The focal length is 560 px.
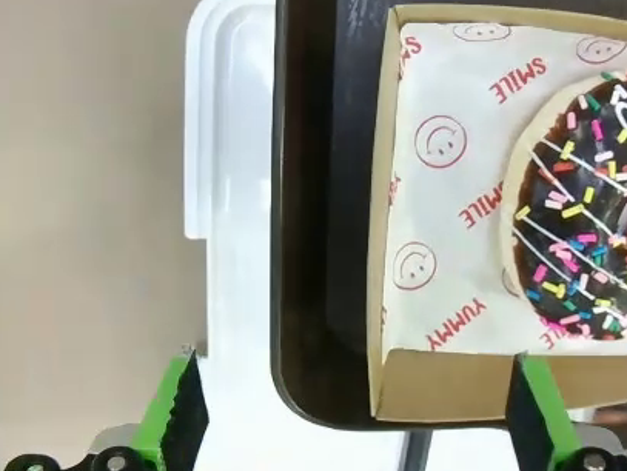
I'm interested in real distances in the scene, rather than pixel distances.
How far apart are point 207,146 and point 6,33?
0.189 meters

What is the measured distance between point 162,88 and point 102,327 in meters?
0.202

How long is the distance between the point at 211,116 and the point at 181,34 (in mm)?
66

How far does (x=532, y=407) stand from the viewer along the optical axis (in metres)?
0.113

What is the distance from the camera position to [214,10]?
1.101ft

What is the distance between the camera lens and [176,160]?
39.4 centimetres

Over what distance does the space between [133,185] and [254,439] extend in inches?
9.37

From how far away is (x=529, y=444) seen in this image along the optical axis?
11.2 cm

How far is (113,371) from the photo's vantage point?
1.481 ft

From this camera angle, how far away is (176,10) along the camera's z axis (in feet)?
1.181

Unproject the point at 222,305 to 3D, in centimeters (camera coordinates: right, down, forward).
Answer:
(-6.9, 5.4, 42.1)

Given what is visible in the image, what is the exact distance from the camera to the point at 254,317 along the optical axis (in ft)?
1.398

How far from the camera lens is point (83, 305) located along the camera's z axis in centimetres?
43.2

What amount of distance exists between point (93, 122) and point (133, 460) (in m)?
0.342

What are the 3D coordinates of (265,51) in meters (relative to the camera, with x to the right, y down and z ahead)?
(-0.033, -0.124, 0.362)

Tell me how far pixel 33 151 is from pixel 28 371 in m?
0.204

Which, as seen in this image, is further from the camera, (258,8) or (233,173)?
(233,173)

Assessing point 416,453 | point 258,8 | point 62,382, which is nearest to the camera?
point 416,453

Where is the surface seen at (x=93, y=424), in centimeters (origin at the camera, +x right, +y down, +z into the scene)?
(-20.4, 17.5, 47.0)

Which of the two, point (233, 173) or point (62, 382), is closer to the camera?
point (233, 173)

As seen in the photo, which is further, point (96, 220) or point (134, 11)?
point (96, 220)

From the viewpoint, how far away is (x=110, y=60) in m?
0.371

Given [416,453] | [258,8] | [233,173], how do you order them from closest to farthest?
[416,453], [258,8], [233,173]
